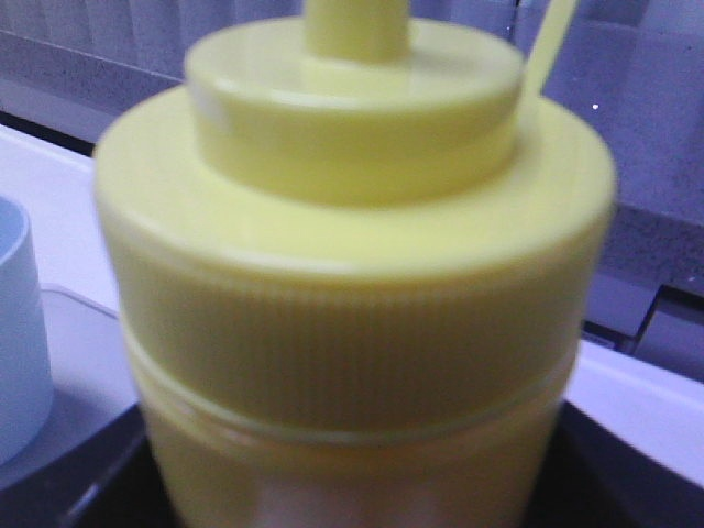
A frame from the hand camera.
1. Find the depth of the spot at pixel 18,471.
19.2cm
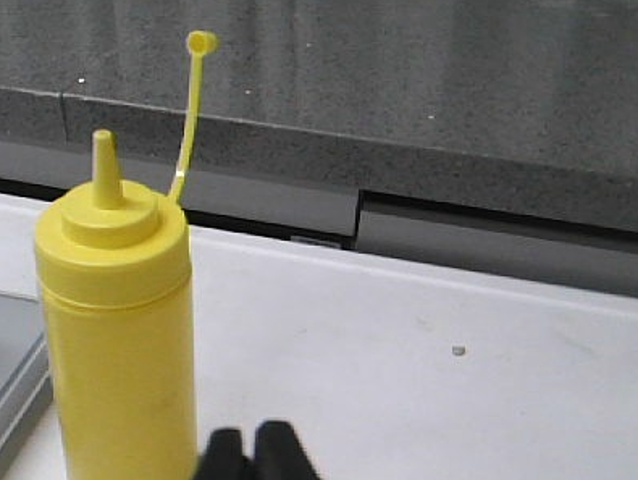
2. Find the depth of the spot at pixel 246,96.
59.0cm
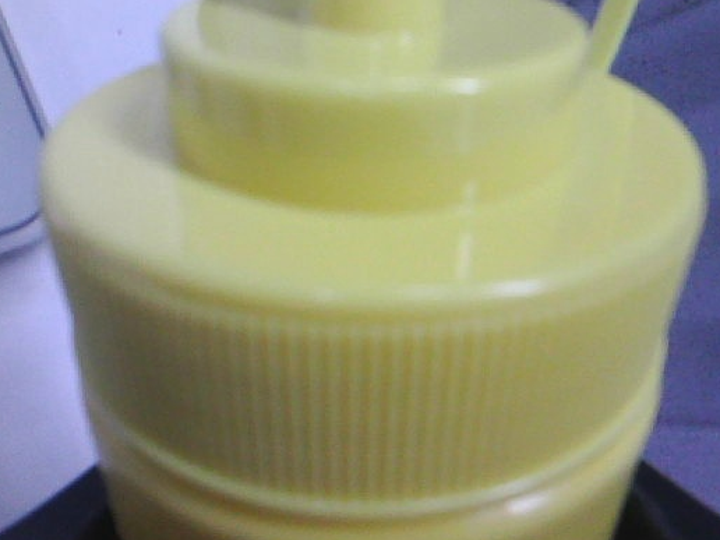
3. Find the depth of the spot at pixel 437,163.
6.1cm
